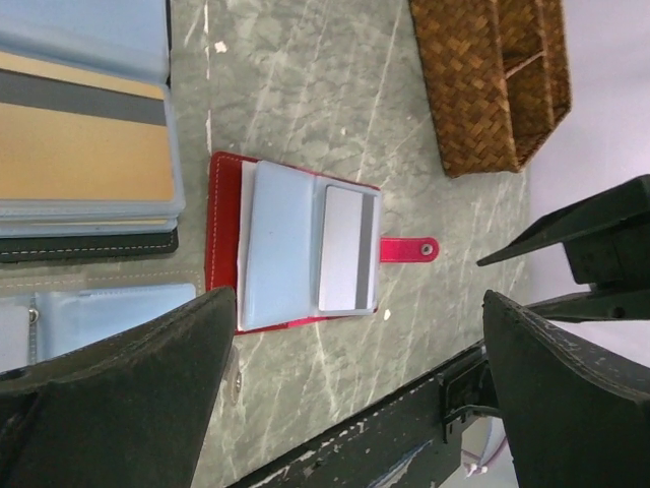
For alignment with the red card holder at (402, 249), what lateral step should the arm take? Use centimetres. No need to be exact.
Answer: 3 right
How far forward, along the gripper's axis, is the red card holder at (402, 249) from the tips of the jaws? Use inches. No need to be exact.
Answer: 6
